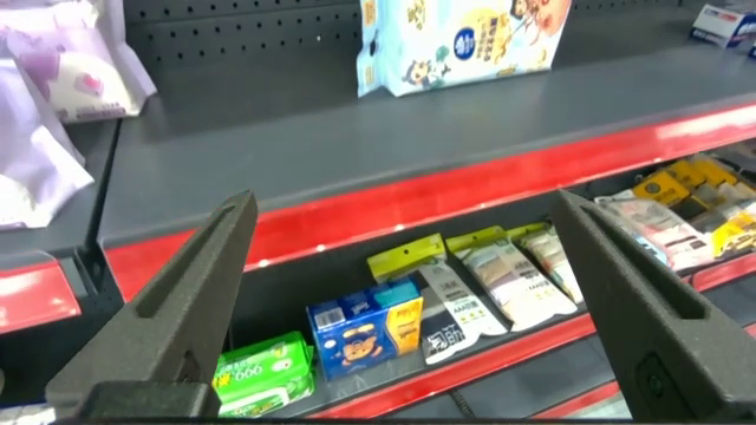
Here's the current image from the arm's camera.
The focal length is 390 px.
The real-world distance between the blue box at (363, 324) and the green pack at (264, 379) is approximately 6 in.
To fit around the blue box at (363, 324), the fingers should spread 6 in.
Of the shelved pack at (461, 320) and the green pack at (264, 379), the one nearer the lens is the green pack.
